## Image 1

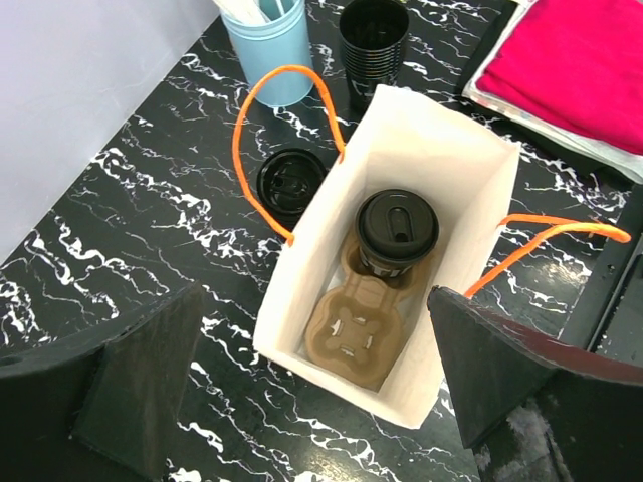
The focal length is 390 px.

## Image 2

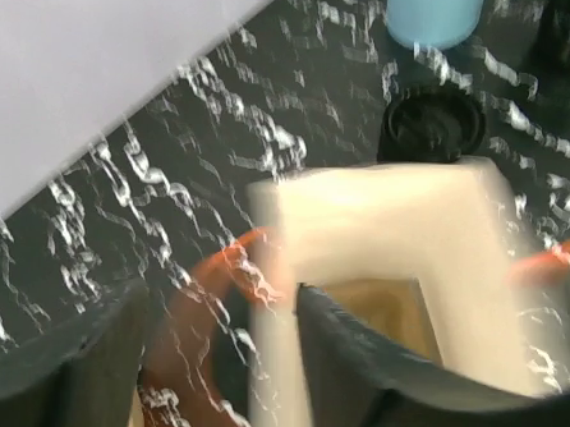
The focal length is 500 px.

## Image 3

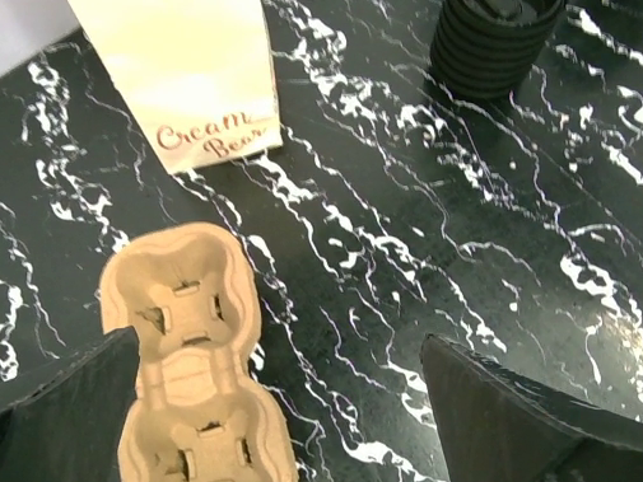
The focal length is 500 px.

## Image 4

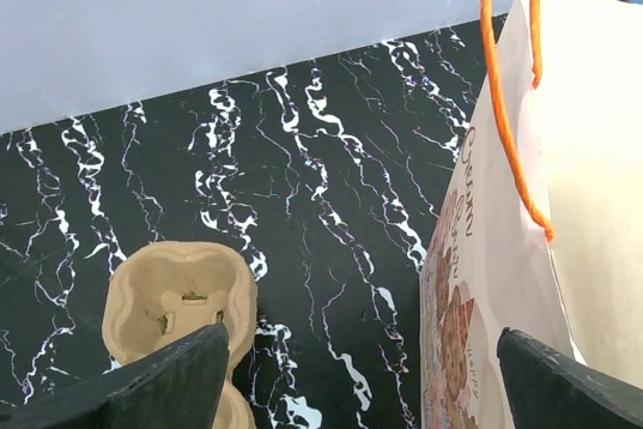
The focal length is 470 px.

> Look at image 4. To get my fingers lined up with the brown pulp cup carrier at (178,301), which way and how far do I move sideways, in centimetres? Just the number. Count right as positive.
-16.2
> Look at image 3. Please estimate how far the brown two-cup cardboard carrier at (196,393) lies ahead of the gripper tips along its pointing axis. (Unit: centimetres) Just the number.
7.0
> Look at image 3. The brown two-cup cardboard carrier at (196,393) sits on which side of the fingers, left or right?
left
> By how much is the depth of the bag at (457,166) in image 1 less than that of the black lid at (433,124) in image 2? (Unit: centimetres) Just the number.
13.7
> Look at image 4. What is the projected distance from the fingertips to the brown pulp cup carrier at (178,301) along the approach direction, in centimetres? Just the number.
15.9
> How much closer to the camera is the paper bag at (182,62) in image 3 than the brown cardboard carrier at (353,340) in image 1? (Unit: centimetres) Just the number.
16.3
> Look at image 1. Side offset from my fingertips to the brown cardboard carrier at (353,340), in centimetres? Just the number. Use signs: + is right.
4.1
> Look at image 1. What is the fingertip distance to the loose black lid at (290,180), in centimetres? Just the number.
36.6
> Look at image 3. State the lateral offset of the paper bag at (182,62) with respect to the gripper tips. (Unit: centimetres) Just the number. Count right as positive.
-7.1
